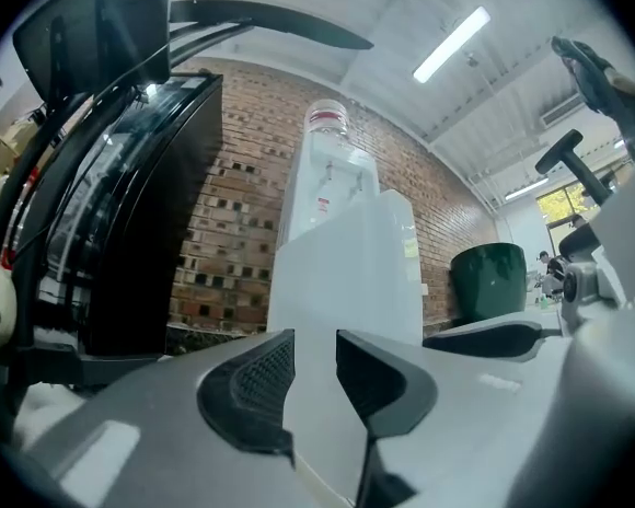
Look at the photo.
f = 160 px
In terms of distance to the camera, between pixel (417,135) and pixel (264,114) the larger belongs to pixel (417,135).
Measured in 3D, the distance from pixel (458,286) to pixel (417,135) is 2.39 meters.
The actual distance between pixel (426,149) and pixel (264,114) is close to 2.45 meters.
